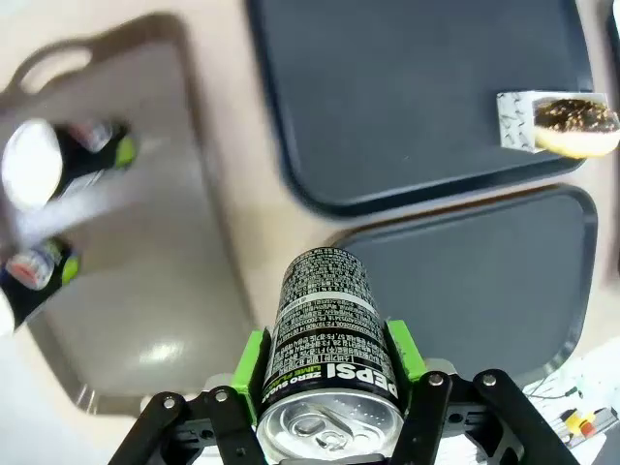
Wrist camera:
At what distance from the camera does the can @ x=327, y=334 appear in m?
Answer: approximately 0.125 metres
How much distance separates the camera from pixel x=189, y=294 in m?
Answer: approximately 0.324 metres
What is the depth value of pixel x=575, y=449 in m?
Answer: approximately 0.713 metres
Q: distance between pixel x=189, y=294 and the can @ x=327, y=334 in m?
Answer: approximately 0.235 metres
